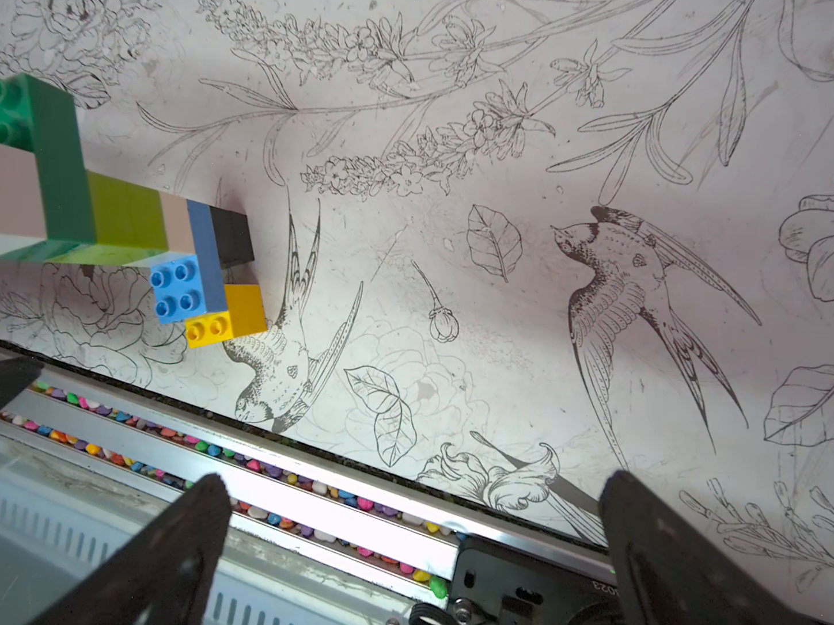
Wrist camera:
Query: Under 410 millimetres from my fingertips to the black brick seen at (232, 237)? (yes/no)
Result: Yes.
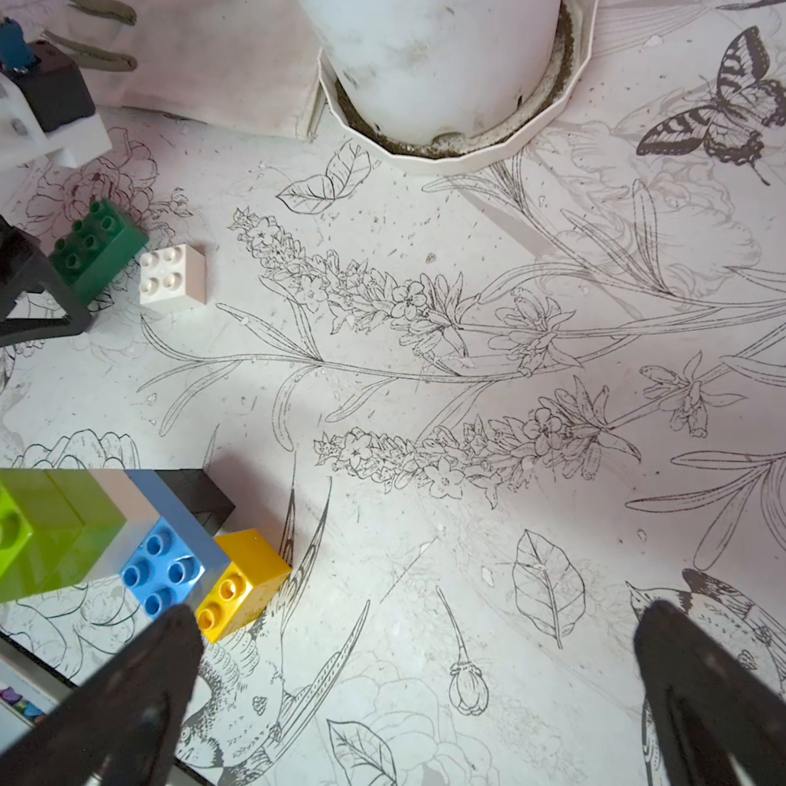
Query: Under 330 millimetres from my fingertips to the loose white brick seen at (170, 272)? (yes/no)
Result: Yes.
